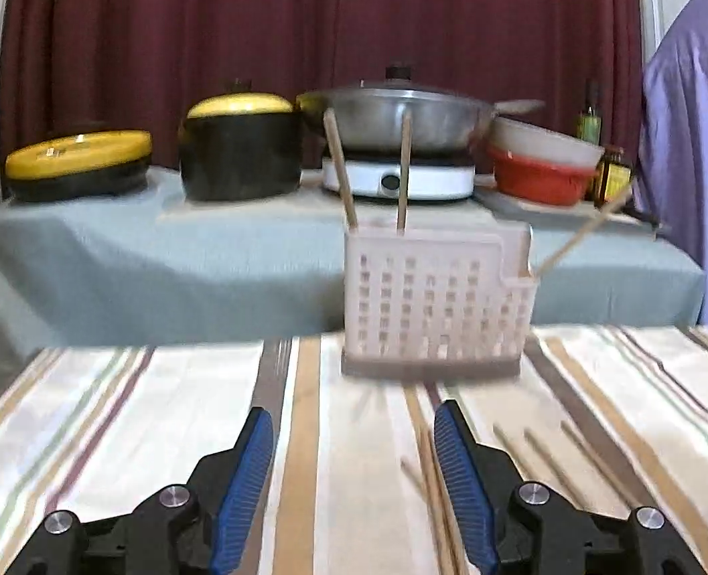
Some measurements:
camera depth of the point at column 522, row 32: 866 millimetres
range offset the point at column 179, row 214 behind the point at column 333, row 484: 312 millimetres
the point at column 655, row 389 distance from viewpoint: 359 millimetres
